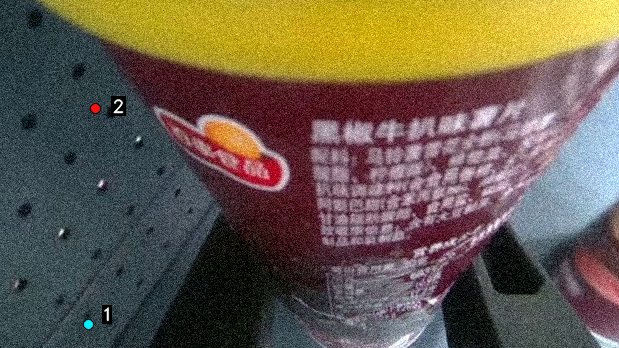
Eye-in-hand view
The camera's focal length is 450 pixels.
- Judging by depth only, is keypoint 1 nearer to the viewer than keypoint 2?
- No
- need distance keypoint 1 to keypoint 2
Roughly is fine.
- Around 12 cm.
